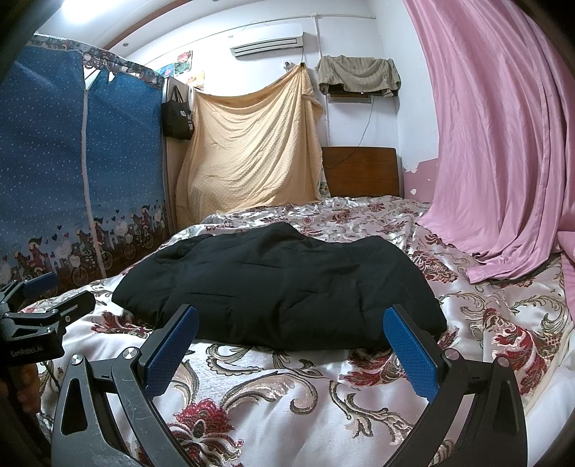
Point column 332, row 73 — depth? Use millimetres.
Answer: ~1584 mm.
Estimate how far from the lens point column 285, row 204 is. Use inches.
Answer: ~63.3 in.
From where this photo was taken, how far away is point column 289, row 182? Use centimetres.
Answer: ~167.7 cm.
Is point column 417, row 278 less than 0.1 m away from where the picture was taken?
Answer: No.
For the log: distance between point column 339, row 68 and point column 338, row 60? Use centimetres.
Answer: ~10.4 cm.
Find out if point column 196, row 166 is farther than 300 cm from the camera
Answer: No.
